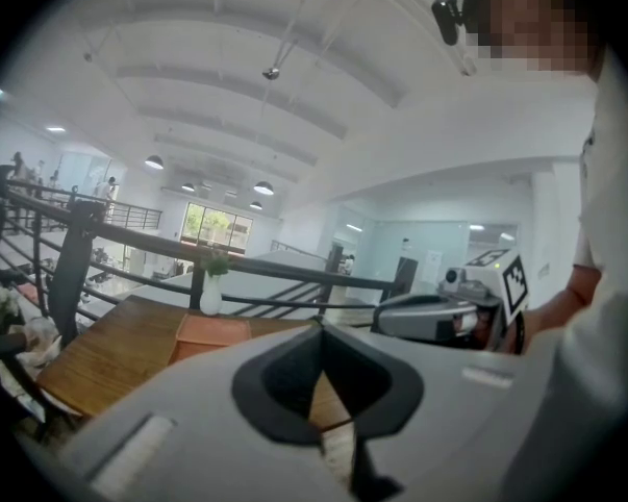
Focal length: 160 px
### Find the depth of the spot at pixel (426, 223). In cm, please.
I'd estimate 323.7 cm.

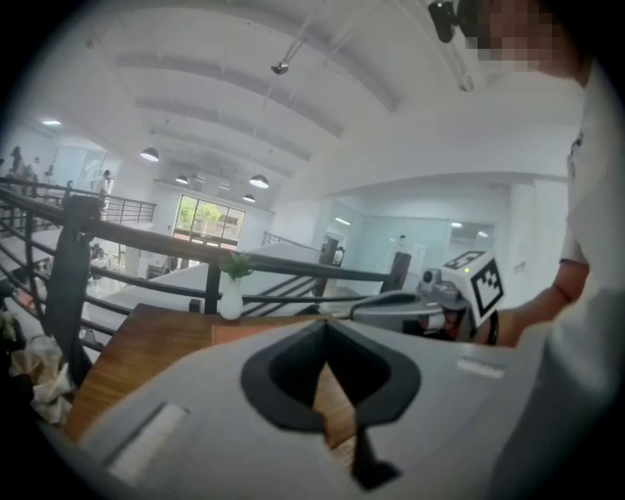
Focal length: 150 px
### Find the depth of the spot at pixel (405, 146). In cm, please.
I'd estimate 162.7 cm.

